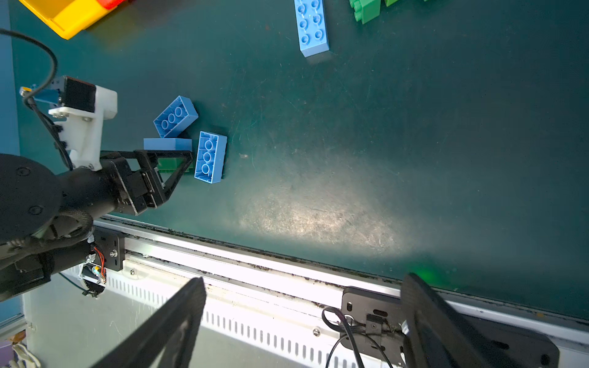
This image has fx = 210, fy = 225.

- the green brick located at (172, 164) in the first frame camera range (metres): 0.305
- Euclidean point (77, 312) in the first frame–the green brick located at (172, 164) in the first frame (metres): 0.435
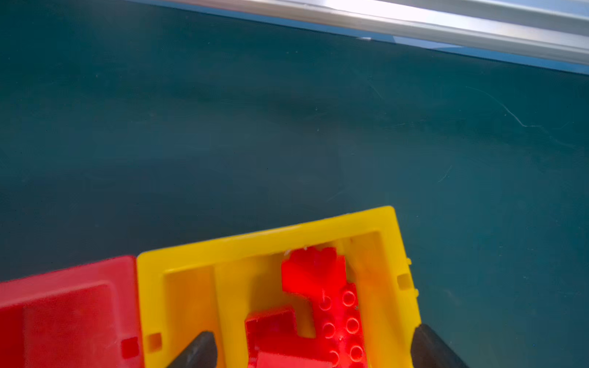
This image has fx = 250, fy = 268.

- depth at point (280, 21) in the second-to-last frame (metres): 0.262
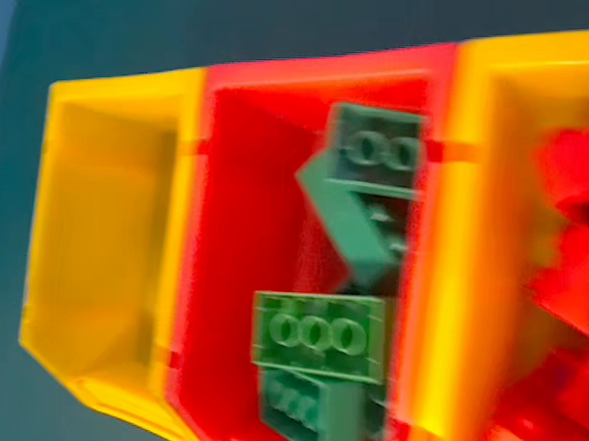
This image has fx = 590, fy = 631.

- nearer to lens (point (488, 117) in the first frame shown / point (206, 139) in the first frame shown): point (488, 117) in the first frame shown
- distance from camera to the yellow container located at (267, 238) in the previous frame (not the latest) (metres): 0.116
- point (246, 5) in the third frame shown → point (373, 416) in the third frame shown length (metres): 0.241
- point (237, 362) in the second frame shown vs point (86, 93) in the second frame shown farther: point (86, 93) in the second frame shown
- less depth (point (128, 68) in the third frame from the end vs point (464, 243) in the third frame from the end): point (464, 243) in the third frame from the end
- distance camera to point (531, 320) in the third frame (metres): 0.227
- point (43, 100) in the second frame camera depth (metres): 0.203
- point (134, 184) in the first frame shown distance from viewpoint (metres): 0.244
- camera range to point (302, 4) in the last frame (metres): 0.344
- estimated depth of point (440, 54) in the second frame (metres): 0.226
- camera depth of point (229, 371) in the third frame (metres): 0.270
